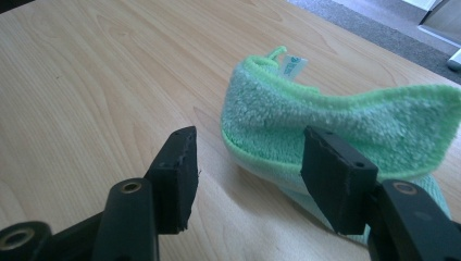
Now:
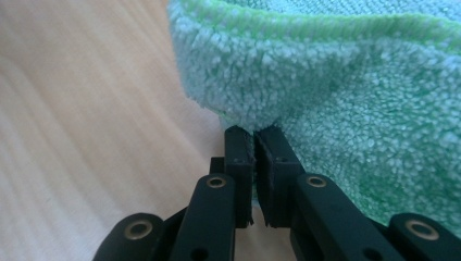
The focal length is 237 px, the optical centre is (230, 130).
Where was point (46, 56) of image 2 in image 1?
[36, 180]
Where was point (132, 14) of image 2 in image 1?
[112, 147]
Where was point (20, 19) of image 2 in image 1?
[18, 142]
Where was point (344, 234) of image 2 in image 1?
on the gripper
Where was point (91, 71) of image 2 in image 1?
[74, 198]
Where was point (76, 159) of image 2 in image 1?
out of view
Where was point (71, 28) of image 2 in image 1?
[60, 156]
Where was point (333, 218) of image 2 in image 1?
on the gripper
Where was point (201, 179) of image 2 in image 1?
on the gripper
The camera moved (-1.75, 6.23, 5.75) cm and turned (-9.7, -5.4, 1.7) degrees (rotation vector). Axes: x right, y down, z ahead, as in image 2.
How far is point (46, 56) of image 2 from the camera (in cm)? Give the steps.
Match in image 1: (36, 180)
Lens distortion: small
With the camera's turn undone = (36, 180) rotated by (9.7, 5.4, -1.7) degrees = (75, 142)
Disparity in y = 142 - 56 = 86 px
Pixels from centre = 142 - 130 = 12 px
Depth = (focal length · move down - pixels from centre · move ahead) / disparity = (237 · 6.23 - 12 · 5.75) / 86 = (1476.51 - 69) / 86 = 1407.51 / 86 = 16.4 cm
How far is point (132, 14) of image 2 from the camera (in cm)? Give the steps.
Match in image 1: (112, 147)
Lens distortion: small
With the camera's turn undone = (112, 147) rotated by (9.7, 5.4, -1.7) degrees = (139, 110)
Disparity in y = 110 - 14 = 96 px
Pixels from centre = 110 - 130 = -20 px
Depth = (focal length · move down - pixels from centre · move ahead) / disparity = (237 · 6.23 - (-20) · 5.75) / 96 = (1476.51 - (-115)) / 96 = 1591.51 / 96 = 16.6 cm
